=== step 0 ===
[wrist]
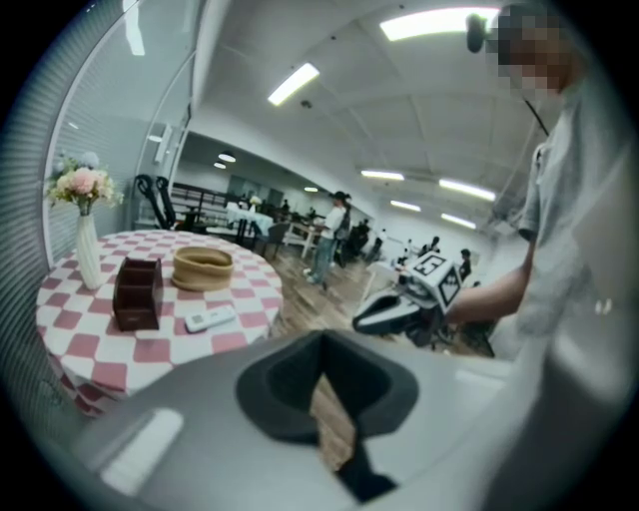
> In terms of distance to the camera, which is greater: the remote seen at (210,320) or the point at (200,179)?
The point at (200,179), I'd say.
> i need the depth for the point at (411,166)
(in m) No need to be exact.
Somewhere near 3.7m.
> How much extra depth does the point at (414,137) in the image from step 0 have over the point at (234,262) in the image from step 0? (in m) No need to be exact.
By about 1.9m.
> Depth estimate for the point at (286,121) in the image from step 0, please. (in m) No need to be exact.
Close to 2.9m.
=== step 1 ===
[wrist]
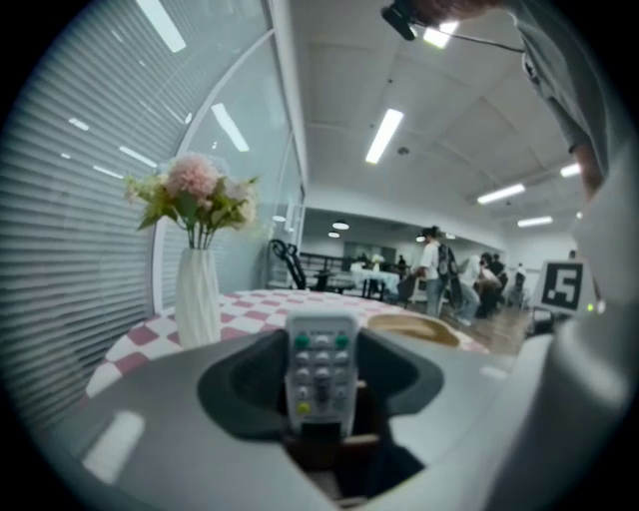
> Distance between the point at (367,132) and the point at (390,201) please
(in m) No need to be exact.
My estimate is 1.7m.
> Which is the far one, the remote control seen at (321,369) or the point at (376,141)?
The point at (376,141) is farther.
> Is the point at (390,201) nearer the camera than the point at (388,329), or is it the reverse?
the point at (388,329)
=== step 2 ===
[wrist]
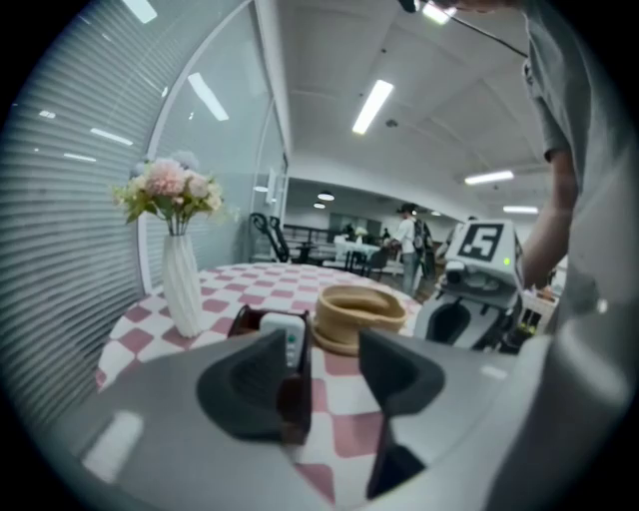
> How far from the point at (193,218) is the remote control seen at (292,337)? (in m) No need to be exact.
Roughly 0.8m in a straight line.
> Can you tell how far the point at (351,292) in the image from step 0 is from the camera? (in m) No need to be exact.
Depth: 2.8m.
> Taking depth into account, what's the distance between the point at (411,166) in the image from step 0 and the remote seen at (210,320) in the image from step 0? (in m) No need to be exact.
Around 5.3m, point to point.
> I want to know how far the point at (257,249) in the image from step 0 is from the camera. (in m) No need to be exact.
Estimated at 3.3m.
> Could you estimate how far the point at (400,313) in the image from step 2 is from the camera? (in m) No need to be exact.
The point at (400,313) in the image from step 2 sits about 0.3m away.
